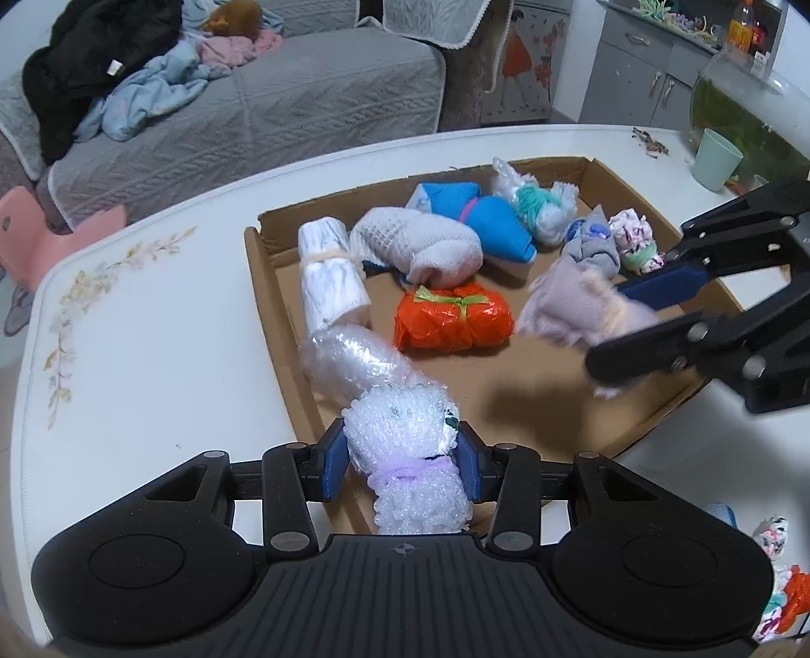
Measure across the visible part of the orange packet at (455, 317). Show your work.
True size ≈ 6.4 cm
Endpoints: (394, 324), (511, 311)
Apparent size = √((511 − 394)² + (324 − 311)²) = 118 px
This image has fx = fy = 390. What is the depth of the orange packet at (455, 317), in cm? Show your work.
Depth = focal length × true size / apparent size = 390 × 6.4 / 118 = 21.2 cm
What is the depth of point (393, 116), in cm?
79.6
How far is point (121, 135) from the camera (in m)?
0.528
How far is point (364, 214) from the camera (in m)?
0.244
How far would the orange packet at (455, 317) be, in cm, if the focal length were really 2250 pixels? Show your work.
Depth = focal length × true size / apparent size = 2250 × 6.4 / 118 = 122.0 cm
